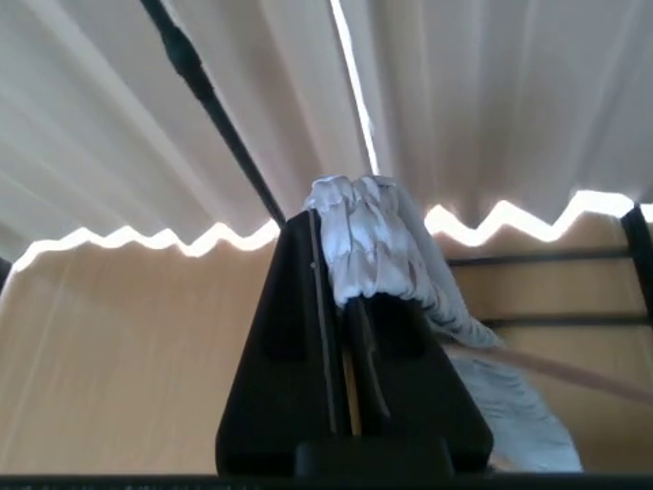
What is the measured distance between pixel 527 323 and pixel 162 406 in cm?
97.4

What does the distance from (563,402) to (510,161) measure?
20.71 inches

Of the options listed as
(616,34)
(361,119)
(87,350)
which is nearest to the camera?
(616,34)

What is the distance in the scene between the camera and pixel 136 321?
4.468ft

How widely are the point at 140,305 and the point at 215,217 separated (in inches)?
16.13

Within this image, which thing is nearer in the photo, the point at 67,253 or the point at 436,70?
the point at 436,70

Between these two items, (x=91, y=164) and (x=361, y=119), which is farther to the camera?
(x=91, y=164)

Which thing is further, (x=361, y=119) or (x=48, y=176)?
(x=48, y=176)

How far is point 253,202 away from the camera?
47.01 inches

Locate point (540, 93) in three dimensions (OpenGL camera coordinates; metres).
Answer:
(0.361, 0.258, -0.781)

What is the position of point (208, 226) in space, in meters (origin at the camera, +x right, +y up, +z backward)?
(-0.364, 0.059, -1.341)

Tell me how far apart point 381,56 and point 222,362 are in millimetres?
896

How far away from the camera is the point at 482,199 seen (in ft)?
3.526

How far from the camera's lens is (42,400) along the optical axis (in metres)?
1.321

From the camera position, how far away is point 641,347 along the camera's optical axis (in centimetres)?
99.5

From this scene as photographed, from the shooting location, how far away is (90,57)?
73.6 centimetres

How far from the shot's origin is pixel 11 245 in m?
1.423

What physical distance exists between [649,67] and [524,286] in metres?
0.534

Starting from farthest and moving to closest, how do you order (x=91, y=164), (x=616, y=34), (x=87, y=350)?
(x=87, y=350) → (x=91, y=164) → (x=616, y=34)

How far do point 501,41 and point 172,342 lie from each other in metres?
1.119

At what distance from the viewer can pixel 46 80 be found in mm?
800

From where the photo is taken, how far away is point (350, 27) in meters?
0.660

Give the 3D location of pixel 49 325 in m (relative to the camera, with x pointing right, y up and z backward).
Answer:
(-0.946, -0.276, -1.444)
